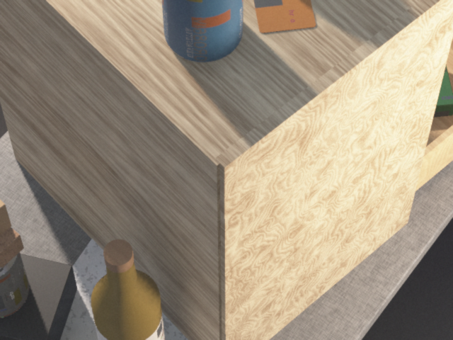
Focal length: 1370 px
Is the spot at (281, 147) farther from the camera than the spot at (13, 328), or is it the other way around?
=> That's the spot at (13, 328).
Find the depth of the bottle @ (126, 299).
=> Looks like 1.44 meters.
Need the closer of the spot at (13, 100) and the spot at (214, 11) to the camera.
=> The nearer one is the spot at (214, 11).
